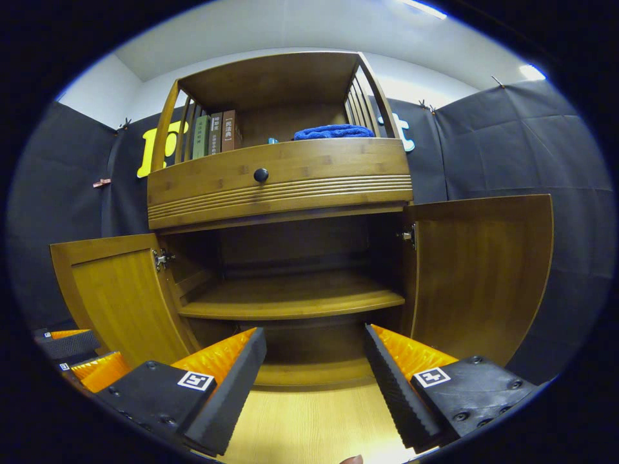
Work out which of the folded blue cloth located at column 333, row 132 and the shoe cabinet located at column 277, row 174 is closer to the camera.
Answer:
The shoe cabinet
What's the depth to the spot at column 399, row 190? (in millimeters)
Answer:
359 mm
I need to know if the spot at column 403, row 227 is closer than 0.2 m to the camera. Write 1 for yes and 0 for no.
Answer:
0
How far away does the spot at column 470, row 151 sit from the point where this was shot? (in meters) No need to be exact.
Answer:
0.77 m
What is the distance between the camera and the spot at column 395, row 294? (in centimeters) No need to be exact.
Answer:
43 cm
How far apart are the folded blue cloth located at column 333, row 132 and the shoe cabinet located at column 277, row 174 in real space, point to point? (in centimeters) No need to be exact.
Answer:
21 cm
